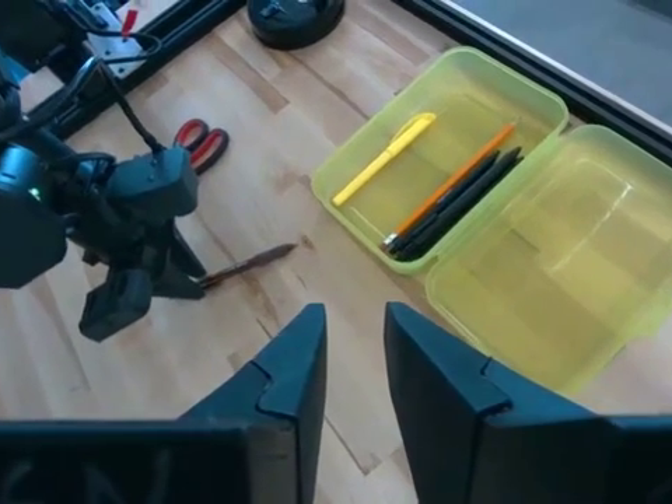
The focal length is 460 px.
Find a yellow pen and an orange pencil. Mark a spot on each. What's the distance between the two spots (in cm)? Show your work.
Yellow pen: pixel (417, 123), depth ≈ 46.2 cm
Orange pencil: pixel (508, 128), depth ≈ 44.0 cm
Gap in the image plane ≈ 8.4 cm
Depth gap = 46.2 - 44.0 = 2.2 cm
Total distance = sqrt(gap in the image plane^2 + depth gap^2) = sqrt(8.4^2 + 2.2^2) = 8.7 cm
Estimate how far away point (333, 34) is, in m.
0.568
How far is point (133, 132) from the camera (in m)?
0.590
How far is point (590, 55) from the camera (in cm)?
145.3
